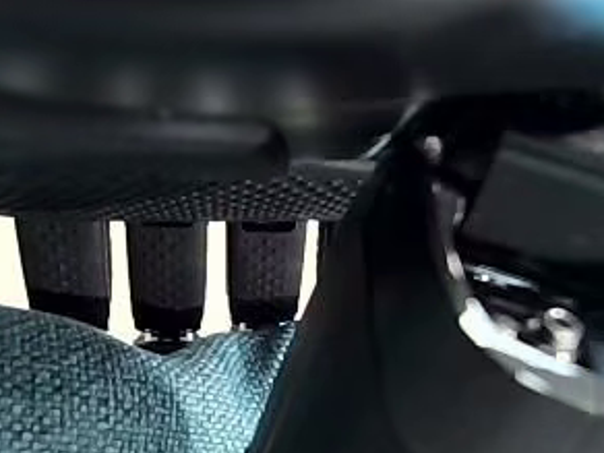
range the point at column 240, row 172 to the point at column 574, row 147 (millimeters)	36
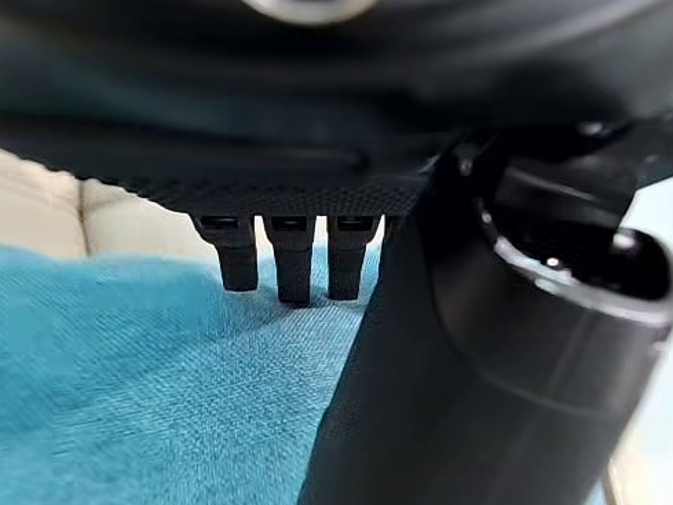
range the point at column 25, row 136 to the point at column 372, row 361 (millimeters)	69
